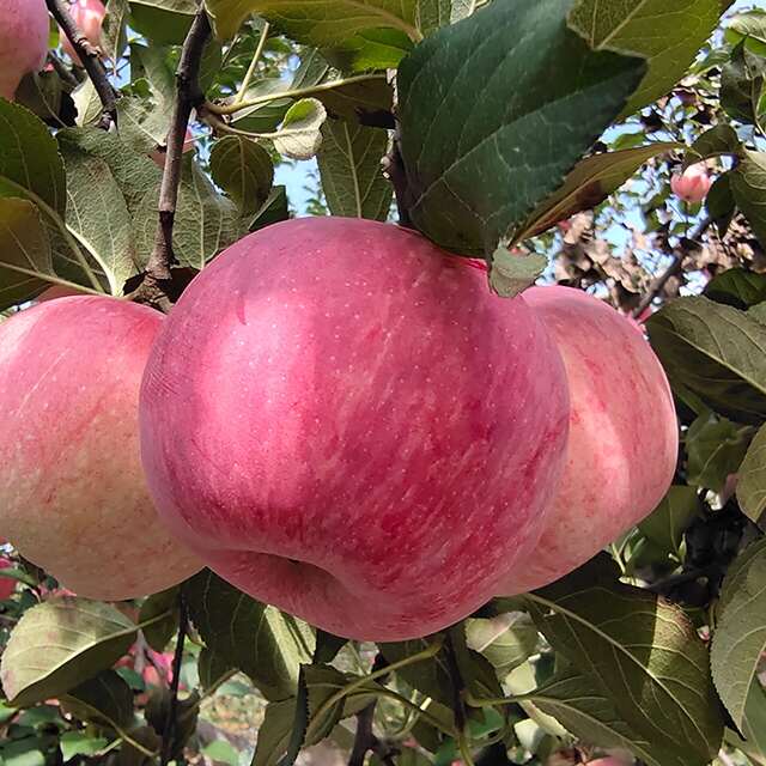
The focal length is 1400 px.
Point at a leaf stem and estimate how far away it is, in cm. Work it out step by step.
Location: (289, 95)
Endpoints: (207, 109), (384, 76)
Size in the image = √((384 - 207)² + (109 - 76)²) = 180 px
Real size ≈ 4.6 cm
Depth = focal length × real size / size in the image = 1400 × 4.6 / 180 = 35.8 cm
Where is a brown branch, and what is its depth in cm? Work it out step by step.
Location: (172, 164)
Endpoints: (153, 303), (201, 6)
Size in the image = √((201 - 153)² + (303 - 6)²) = 301 px
Real size ≈ 7.2 cm
Depth = focal length × real size / size in the image = 1400 × 7.2 / 301 = 33.5 cm
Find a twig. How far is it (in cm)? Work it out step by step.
Location: (669, 271)
Endpoints: (633, 316), (710, 218)
Size in the image = √((710 - 633)² + (316 - 218)²) = 125 px
Real size ≈ 4.5 cm
Depth = focal length × real size / size in the image = 1400 × 4.5 / 125 = 50.4 cm
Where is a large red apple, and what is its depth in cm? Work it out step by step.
Location: (352, 426)
Endpoints: (180, 301), (528, 552)
Size in the image = √((528 - 180)² + (552 - 301)²) = 429 px
Real size ≈ 8.0 cm
Depth = focal length × real size / size in the image = 1400 × 8.0 / 429 = 26.1 cm
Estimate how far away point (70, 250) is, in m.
0.362
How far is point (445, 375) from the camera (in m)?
0.258
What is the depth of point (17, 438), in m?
0.306
